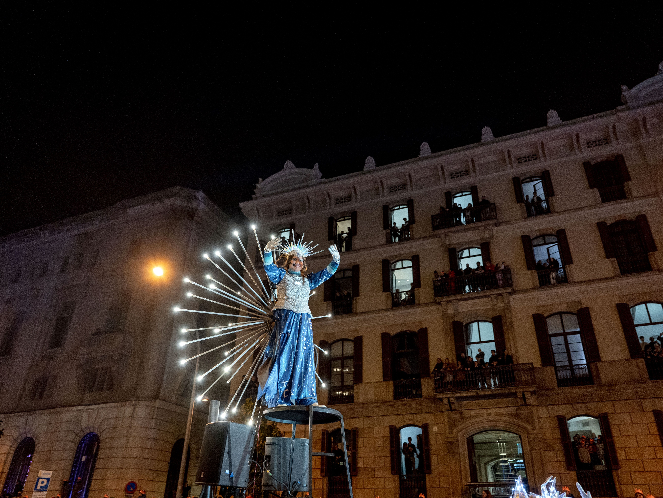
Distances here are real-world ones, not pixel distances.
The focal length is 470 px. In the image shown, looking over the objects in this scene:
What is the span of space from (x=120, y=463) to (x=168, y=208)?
14.7 m

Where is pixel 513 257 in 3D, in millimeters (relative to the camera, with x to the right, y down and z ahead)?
(8560, 406, 21954)

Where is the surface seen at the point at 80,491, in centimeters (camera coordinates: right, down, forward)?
(-1261, 1215, 2407)

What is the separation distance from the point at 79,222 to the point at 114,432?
15.8 m

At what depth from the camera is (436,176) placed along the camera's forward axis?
25.7 metres

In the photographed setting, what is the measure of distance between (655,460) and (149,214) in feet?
95.3

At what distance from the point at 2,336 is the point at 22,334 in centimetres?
224

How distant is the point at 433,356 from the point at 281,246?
47.2ft

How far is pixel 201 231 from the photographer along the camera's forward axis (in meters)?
30.8

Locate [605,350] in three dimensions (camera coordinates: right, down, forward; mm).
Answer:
(10978, 4077, 18603)

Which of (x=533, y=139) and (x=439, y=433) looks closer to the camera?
(x=439, y=433)

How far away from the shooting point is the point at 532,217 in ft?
72.5

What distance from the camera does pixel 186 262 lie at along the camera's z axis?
94.7ft

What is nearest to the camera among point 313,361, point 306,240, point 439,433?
point 313,361

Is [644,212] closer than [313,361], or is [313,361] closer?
[313,361]

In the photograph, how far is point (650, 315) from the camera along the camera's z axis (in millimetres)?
19211

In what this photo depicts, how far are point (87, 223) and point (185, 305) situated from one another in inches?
430

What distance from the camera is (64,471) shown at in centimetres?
2474

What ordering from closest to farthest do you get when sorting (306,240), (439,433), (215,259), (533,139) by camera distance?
(439,433), (533,139), (306,240), (215,259)

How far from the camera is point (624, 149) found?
2198 centimetres

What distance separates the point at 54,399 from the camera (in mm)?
27141

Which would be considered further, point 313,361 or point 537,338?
point 537,338

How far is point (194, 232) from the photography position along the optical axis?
30007 mm
